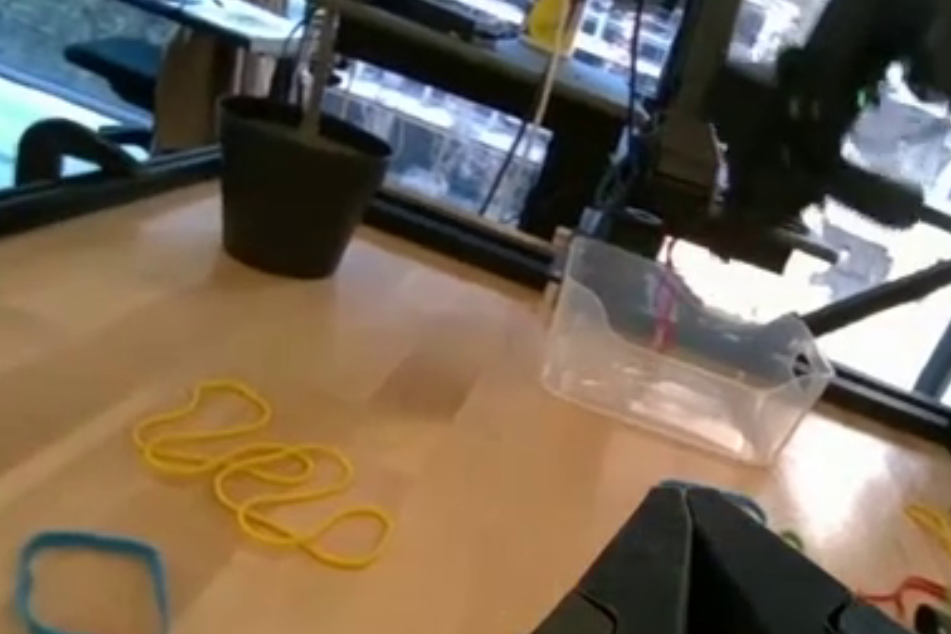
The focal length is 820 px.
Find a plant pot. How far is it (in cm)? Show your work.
Pixel: (303, 182)
Opposite edges: (222, 172), (362, 213)
Size in the image = √((362 - 222)² + (213 - 172)²) = 146 px
True size ≈ 9.4 cm
Distance = focal length · true size / size in the image = 820 · 9.4 / 146 = 52.8 cm
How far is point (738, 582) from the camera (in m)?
0.08
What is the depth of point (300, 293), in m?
0.56
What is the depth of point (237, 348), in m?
0.46
